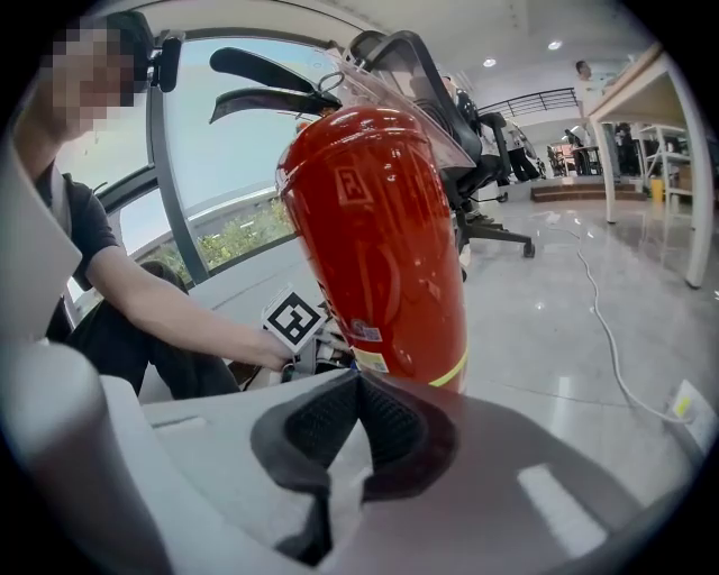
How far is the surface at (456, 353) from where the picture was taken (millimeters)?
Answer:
Approximately 127 millimetres
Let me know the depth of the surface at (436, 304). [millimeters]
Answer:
Approximately 108 millimetres
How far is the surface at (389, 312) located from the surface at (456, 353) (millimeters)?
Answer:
Approximately 76 millimetres
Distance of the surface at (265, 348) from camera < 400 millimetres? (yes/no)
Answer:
Yes
